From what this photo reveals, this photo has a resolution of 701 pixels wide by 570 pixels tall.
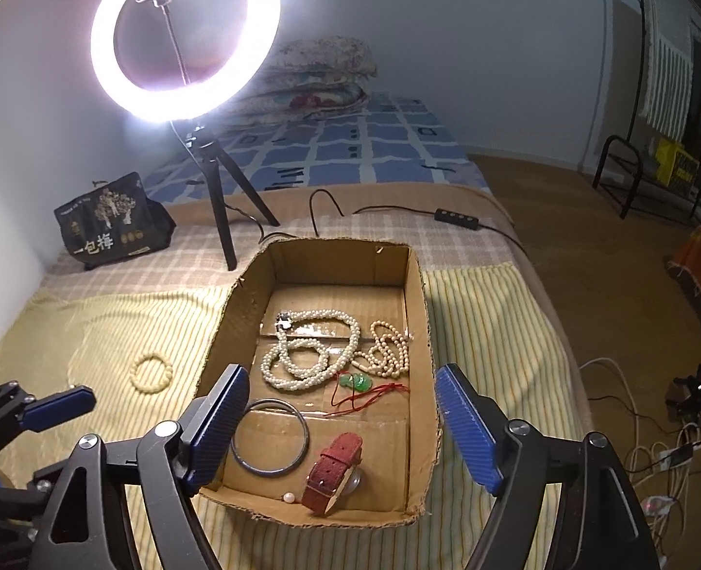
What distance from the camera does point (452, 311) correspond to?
319 mm

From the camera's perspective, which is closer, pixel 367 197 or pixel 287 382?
pixel 287 382

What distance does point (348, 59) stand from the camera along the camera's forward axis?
31.37 inches

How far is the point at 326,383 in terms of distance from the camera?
26.8cm

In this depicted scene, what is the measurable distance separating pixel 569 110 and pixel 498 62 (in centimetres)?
54.5

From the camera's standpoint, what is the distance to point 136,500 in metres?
0.17

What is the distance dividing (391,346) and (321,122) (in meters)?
0.93

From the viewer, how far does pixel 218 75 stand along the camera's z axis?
26.1 cm

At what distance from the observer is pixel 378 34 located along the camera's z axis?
1.07 meters

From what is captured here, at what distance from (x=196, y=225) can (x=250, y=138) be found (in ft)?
1.85

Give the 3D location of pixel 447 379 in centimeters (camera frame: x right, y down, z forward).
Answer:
(3.7, 3.6, 10.5)

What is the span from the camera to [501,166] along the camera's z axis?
1.40 m

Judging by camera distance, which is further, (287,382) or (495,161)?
(495,161)

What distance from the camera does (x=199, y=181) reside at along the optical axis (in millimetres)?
662

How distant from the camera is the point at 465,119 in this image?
137.9 centimetres

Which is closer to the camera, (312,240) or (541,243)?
(312,240)

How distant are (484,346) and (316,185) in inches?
16.50

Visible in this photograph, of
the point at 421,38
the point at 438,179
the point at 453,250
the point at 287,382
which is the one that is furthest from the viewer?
the point at 421,38

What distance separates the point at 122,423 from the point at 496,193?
4.731 ft

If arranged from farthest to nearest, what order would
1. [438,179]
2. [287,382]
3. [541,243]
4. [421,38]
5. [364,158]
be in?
[421,38] > [541,243] > [364,158] > [438,179] > [287,382]

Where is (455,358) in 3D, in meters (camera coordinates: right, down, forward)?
(0.104, 0.072, 0.277)

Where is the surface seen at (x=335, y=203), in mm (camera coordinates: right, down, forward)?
(-25, -139, 498)

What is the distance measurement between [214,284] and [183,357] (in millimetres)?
117
